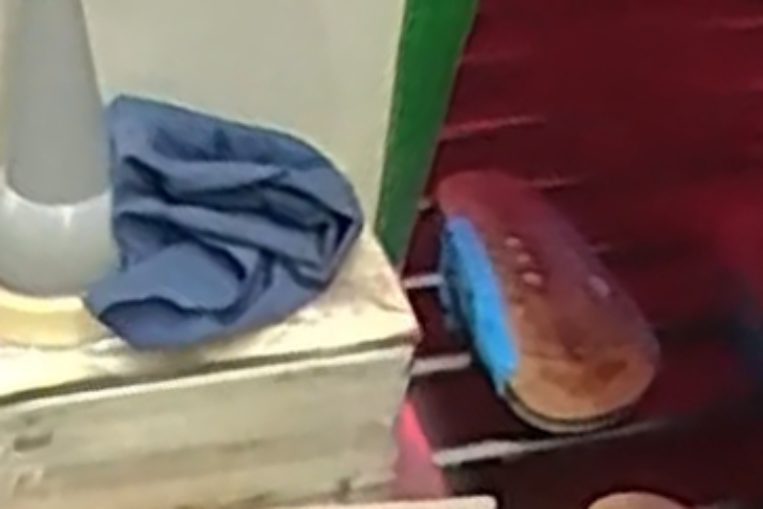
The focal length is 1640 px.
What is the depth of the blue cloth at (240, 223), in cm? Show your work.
Edge pixels: (112, 223), (362, 223)
Real size ~ 10.3 cm
Apparent size = 362 - 112 = 250 px
Distance from the camera = focal length * real size / apparent size = 1640 * 10.3 / 250 = 67.6 cm
